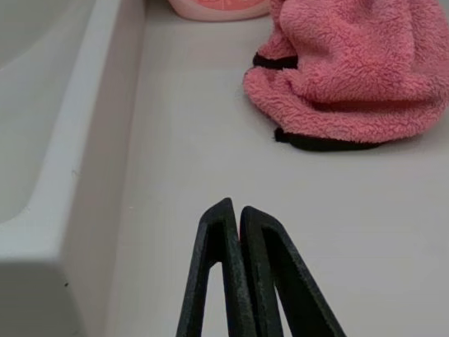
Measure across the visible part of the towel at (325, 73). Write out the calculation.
True span ≈ 12.2 cm
Opposite edges: (261, 113), (439, 3)
Apparent span = √((439 − 261)² + (113 − 3)²) = 209 px
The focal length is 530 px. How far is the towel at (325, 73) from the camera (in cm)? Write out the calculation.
Depth = focal length × true span / apparent span = 530 × 12.2 / 209 = 30.9 cm
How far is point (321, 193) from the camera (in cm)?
27.6
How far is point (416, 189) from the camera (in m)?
0.277
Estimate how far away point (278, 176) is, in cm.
28.6
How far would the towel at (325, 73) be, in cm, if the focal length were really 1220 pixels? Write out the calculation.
Depth = focal length × true span / apparent span = 1220 × 12.2 / 209 = 71.2 cm
